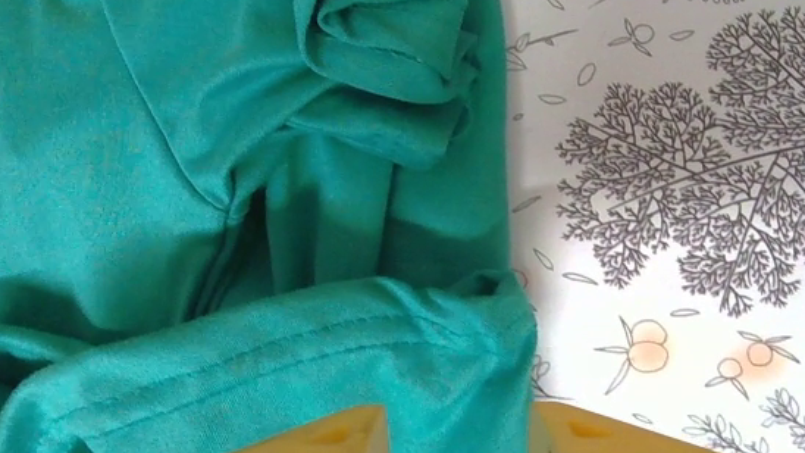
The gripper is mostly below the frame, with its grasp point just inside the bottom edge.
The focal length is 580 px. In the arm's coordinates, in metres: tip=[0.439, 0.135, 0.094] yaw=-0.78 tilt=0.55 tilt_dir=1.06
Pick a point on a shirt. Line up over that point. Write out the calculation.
Shirt: pixel (461, 318)
Spot straight below the gripper: (488, 370)
Offset right in the picture ≈ -0.006 m
Offset up in the picture ≈ 0.014 m
Picture right, in the arm's axes = (cos(yaw), sin(yaw)) = (cos(-0.78), sin(-0.78)) = (0.711, -0.703)
Picture up, in the arm's axes = (-sin(yaw), cos(yaw)) = (0.703, 0.711)
Move = offset right × picture right + offset up × picture up = -0.006 × (0.711, -0.703) + 0.014 × (0.703, 0.711) = (0.006, 0.014) m
Goal = tip + move = (0.439, 0.135) + (0.006, 0.014) = (0.445, 0.149) m
Distance to move = √(0.006² + 0.014²) = 0.015 m
Already lined up (within 0.02 m)? 0.015 < 0.02, so yes
